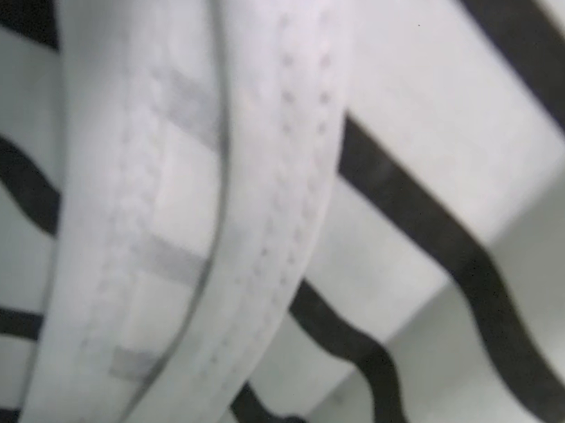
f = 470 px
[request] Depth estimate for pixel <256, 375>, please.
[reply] 7.1 centimeters.
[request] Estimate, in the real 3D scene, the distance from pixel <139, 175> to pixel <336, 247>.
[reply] 2.6 centimeters.
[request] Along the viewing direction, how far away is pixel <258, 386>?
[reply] 7.2 centimeters.
